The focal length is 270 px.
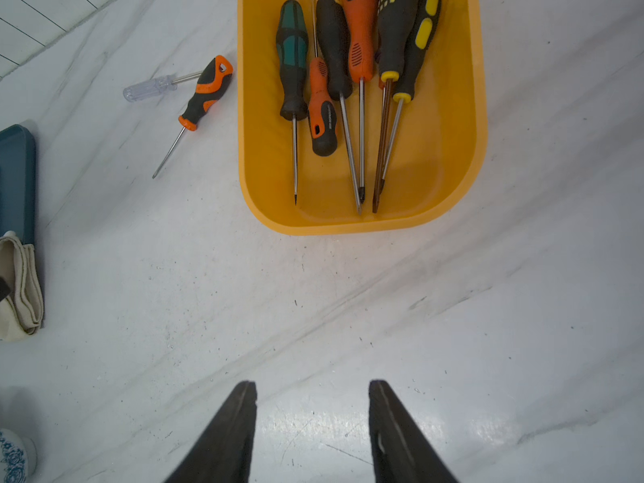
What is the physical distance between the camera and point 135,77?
34.7 centimetres

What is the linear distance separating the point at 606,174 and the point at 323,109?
20.5cm

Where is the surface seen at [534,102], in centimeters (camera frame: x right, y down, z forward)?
(15.6, -9.6, 20.5)

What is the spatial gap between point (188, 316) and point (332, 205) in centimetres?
19.5

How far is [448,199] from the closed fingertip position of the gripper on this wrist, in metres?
0.122

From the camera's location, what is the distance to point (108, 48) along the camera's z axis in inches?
14.50

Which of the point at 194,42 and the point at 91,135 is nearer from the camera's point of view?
the point at 194,42

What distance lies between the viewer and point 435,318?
21.5 cm

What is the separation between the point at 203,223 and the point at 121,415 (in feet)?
0.784

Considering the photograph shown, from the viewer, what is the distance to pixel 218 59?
0.899ft

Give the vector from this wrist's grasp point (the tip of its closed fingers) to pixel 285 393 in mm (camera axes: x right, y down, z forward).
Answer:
(-31, 80, 154)

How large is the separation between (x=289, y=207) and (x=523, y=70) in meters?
0.205

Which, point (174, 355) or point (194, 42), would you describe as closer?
point (174, 355)

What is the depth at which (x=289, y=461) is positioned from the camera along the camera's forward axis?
0.799 ft

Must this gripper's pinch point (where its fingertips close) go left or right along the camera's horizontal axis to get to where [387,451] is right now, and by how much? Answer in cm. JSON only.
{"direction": "right", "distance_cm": 2.1}

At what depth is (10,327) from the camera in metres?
0.358

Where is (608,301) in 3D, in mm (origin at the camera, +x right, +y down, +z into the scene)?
(188, 37, 184)

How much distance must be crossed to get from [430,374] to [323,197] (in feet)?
0.530

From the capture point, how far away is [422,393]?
0.214 m

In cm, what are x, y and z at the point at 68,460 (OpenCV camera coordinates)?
(-32.9, 26.5, 33.7)

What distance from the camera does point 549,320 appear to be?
193 mm

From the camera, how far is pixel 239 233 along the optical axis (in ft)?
0.914

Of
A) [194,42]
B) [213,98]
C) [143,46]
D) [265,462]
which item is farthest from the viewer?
[143,46]

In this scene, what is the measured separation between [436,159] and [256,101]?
0.153m

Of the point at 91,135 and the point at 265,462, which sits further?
the point at 91,135

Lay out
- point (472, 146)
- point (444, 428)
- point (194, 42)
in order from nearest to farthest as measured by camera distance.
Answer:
1. point (472, 146)
2. point (444, 428)
3. point (194, 42)

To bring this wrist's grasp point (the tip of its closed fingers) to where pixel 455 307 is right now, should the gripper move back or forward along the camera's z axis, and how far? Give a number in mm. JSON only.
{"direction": "forward", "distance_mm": 116}
